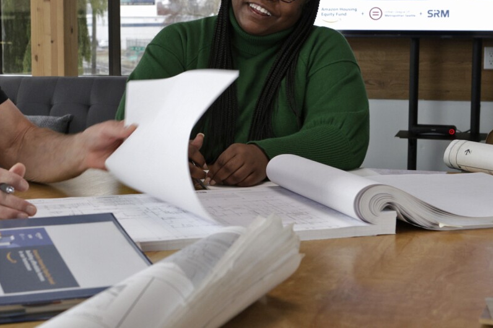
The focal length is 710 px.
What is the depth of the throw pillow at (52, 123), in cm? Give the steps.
Endpoints: (26, 117), (73, 116)
Actual span ≈ 19.9 cm
Span in the image = √((73 - 26)² + (117 - 116)²) = 47 px
Distance from the camera = focal length × actual span / span in the image = 710 × 19.9 / 47 = 300.6 cm
